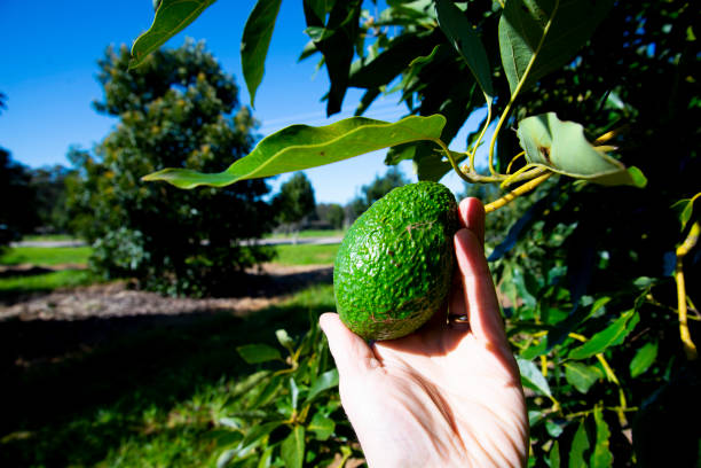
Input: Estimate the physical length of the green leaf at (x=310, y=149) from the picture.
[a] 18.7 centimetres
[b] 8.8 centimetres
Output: a
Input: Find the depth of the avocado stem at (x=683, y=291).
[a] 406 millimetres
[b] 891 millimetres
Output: a
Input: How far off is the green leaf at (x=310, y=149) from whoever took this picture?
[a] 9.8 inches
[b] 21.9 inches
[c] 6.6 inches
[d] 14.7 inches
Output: a
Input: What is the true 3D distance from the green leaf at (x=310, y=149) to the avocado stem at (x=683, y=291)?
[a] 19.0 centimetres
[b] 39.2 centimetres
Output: b
